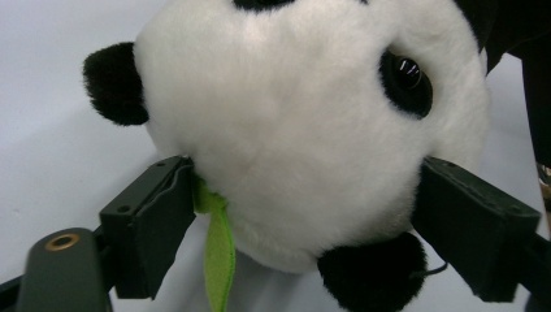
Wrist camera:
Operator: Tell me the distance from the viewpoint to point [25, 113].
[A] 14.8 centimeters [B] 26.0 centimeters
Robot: A
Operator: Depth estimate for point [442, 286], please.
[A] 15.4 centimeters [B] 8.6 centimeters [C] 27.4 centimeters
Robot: A
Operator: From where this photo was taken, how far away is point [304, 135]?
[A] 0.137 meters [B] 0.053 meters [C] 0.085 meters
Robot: C
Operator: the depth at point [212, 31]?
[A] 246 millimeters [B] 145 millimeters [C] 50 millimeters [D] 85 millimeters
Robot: D
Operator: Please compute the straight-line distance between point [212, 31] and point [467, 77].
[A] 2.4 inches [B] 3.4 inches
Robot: B
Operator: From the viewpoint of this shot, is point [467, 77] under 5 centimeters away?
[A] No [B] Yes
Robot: A
